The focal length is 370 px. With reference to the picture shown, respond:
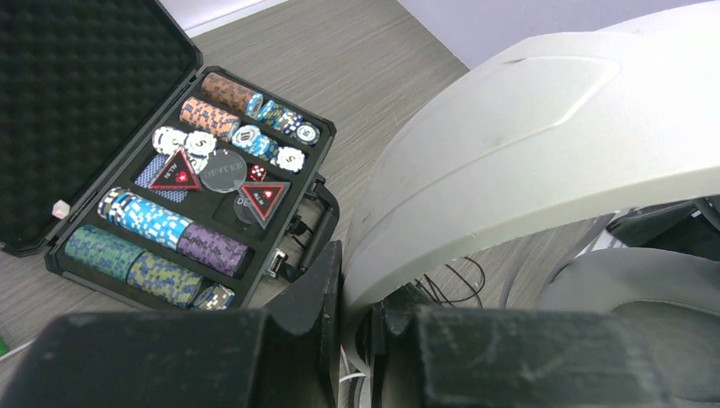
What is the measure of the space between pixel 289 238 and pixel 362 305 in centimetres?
41.8

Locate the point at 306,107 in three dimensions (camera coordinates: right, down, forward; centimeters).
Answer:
(-8.8, -16.4, 60.8)

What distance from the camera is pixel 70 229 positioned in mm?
390

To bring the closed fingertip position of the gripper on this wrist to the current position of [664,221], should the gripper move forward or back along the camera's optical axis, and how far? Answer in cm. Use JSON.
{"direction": "forward", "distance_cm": 14.2}

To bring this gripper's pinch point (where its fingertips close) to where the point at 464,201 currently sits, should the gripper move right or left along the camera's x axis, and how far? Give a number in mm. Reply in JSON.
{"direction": "right", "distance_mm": 23}

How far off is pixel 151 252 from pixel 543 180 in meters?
0.435

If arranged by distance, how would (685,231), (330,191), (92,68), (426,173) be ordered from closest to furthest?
(426,173) < (685,231) < (92,68) < (330,191)

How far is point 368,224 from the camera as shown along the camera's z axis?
0.095 metres

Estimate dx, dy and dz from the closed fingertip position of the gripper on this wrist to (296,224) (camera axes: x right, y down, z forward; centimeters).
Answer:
(-7.8, 0.6, 31.7)

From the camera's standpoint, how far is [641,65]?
0.065 metres

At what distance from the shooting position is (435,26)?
0.786m

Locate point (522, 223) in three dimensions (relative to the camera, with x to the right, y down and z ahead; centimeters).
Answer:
(2.9, 0.3, 6.5)

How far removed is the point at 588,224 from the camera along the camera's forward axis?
2.211 feet

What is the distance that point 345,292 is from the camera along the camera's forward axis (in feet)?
0.321

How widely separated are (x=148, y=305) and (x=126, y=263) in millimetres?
50

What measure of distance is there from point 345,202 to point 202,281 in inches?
9.10

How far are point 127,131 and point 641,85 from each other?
0.520 meters

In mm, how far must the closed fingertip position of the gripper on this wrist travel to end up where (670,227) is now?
299

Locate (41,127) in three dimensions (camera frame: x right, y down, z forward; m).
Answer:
(-0.341, -0.085, 0.388)

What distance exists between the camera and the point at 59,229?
0.387m

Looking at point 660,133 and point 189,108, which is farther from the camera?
point 189,108

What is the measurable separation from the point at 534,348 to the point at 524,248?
63.0cm

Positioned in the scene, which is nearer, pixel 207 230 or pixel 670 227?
pixel 670 227

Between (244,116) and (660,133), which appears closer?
(660,133)

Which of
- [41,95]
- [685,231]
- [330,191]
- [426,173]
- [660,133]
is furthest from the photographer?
[330,191]

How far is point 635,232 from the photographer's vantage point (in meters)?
0.293

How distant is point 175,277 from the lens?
1.271 ft
